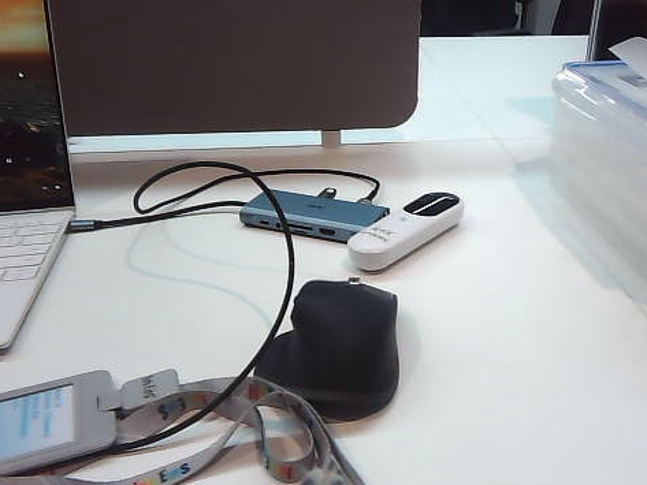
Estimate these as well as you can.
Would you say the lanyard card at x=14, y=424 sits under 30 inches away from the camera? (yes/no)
Yes.
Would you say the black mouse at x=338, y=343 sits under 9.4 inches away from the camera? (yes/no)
No.
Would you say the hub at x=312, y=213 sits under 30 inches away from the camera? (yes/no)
Yes.
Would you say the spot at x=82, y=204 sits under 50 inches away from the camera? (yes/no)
Yes.
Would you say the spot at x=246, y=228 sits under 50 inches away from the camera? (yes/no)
Yes.
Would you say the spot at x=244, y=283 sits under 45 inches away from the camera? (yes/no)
Yes.
